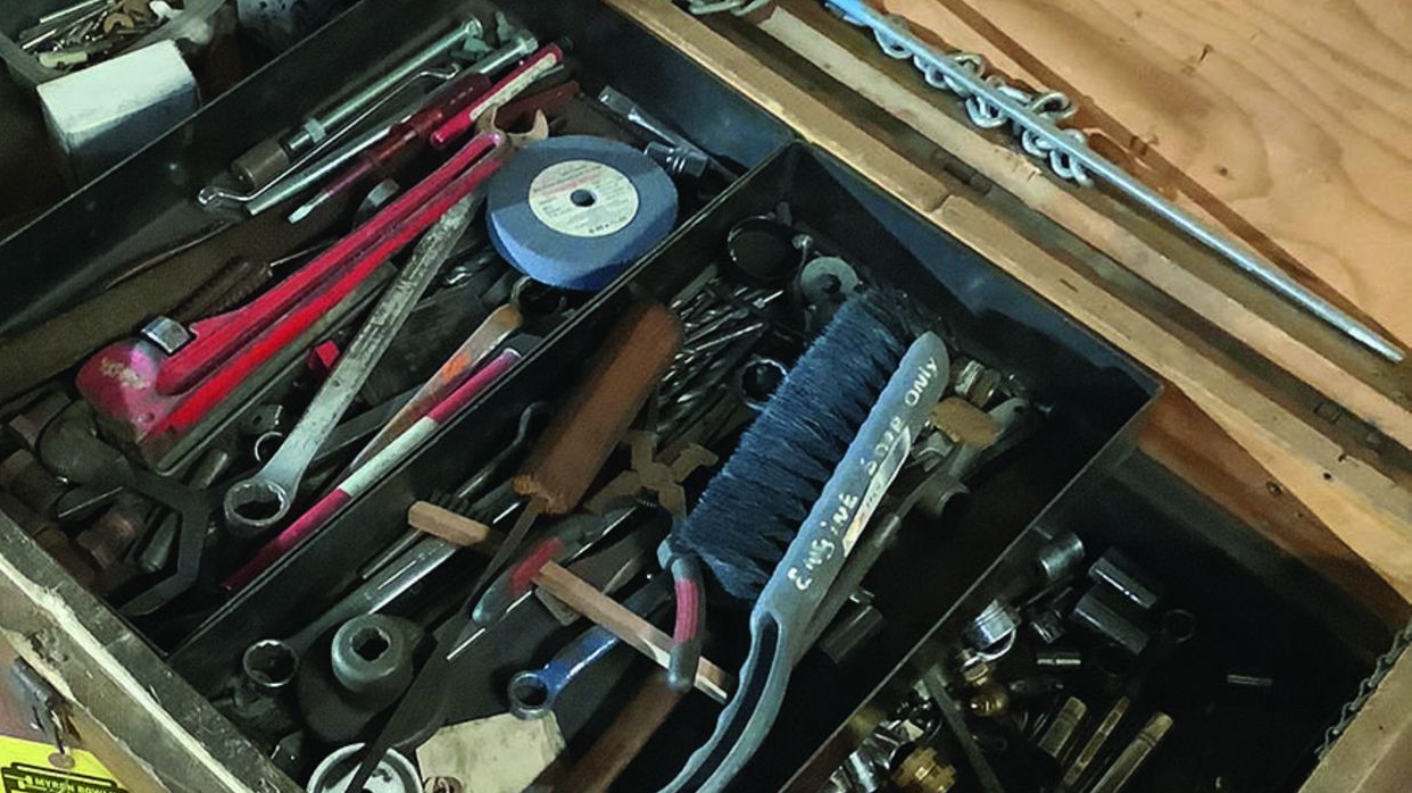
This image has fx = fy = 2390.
Give me the depth of the combination wrench @ column 341, row 382. Give it in cm.
roughly 144 cm
What's the spatial distance between the combination wrench @ column 341, row 382 and the blue bristle brush @ column 799, row 517? Give it in cm.
roughly 29 cm
Guess how far the blue bristle brush is from the lens. Give it in cm.
roughly 138 cm
Nearer to camera: the spot at column 355, row 98, or the spot at column 787, row 603?
the spot at column 787, row 603
Is it more than 310 cm from the camera to the spot at column 468, row 640? True or false?
false
If you measured straight from the spot at column 1149, row 469 to the spot at column 787, row 603 with a ruler, what would you get? Give it in cm.
roughly 29 cm
What distance is the spot at column 1149, row 469 from the camera at? Give it in cm.
roughly 146 cm
Next, the distance between the spot at column 355, row 98 and the spot at column 468, row 640. Give it in cm.
roughly 39 cm
